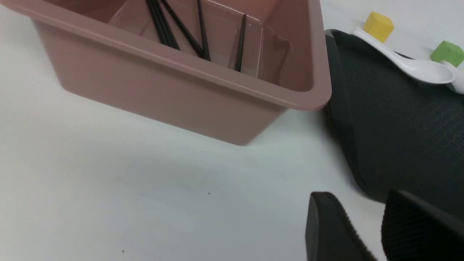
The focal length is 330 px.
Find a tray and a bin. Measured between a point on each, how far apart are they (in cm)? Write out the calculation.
Tray: pixel (399, 127), depth ≈ 38.8 cm
Bin: pixel (181, 83), depth ≈ 22.6 cm
Gap across the image ≈ 23.3 cm
Depth gap = 38.8 - 22.6 = 16.2 cm
Straight-line distance = √(gap across the image² + depth gap²) = √(23.3² + 16.2²) = 28.4 cm
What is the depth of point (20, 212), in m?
0.200
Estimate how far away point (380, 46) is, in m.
0.451
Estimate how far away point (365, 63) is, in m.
0.466
